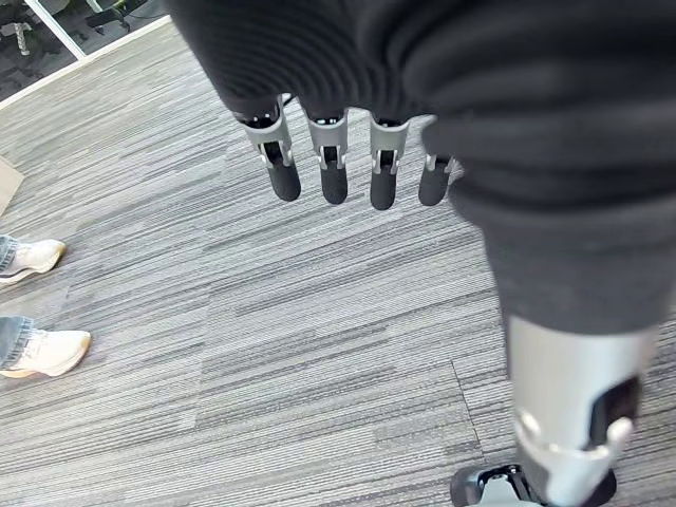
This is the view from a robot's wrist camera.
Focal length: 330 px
The surface at 432,71 lies at a distance from the surface at 396,243 of about 64.3cm.
Between the surface at 117,165 and the surface at 142,85, the more distant from the lens is the surface at 142,85.
For the surface at 396,243 versus the surface at 554,466, closer to the camera is the surface at 554,466.
